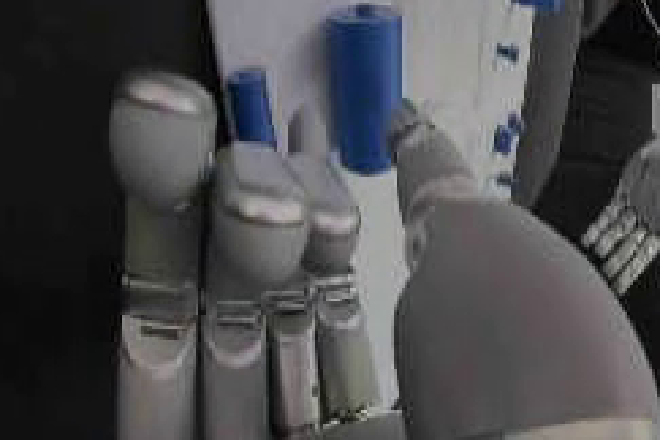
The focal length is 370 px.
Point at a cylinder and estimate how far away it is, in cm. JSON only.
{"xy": [365, 55], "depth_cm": 14.7}
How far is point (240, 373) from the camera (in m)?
0.085
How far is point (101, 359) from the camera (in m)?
0.113
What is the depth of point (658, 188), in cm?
36.9
